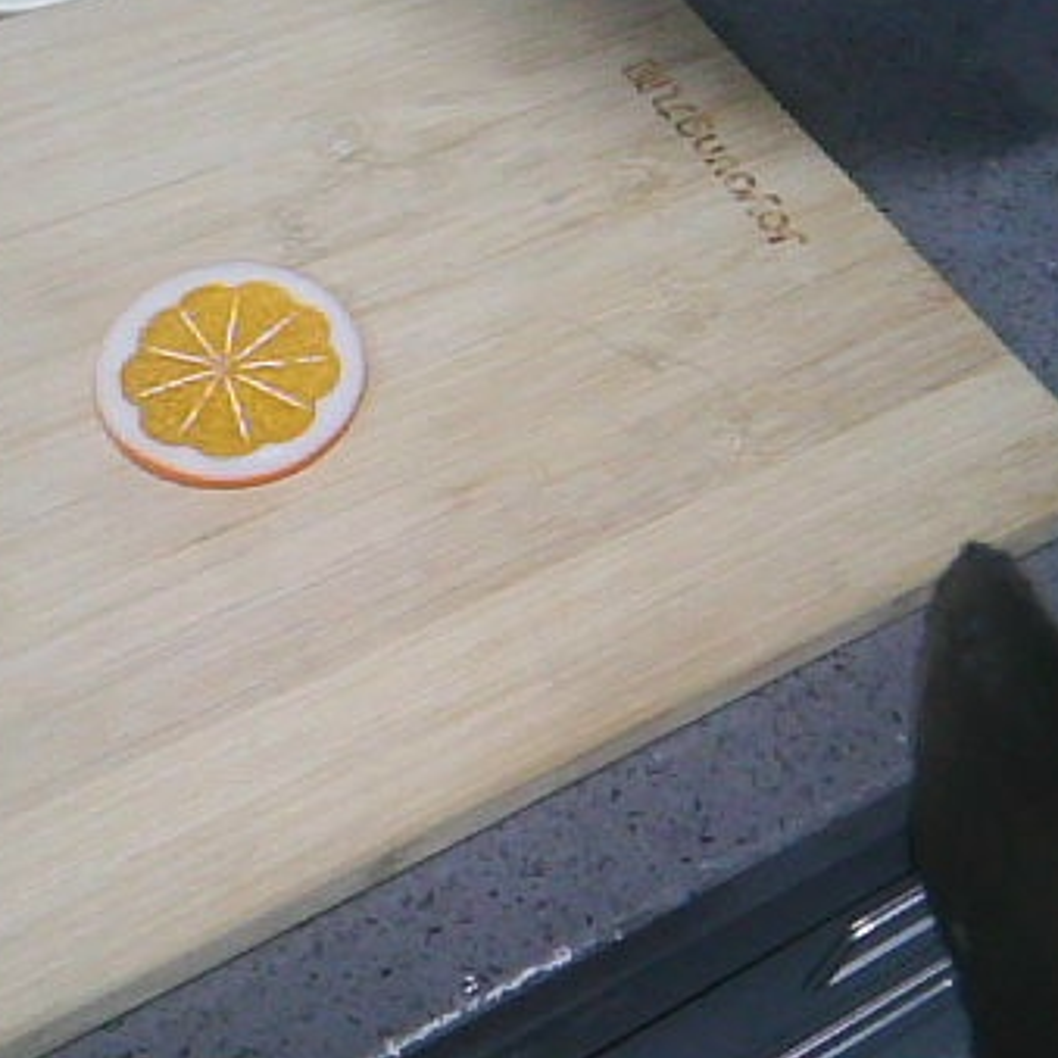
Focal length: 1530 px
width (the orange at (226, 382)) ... 6 cm
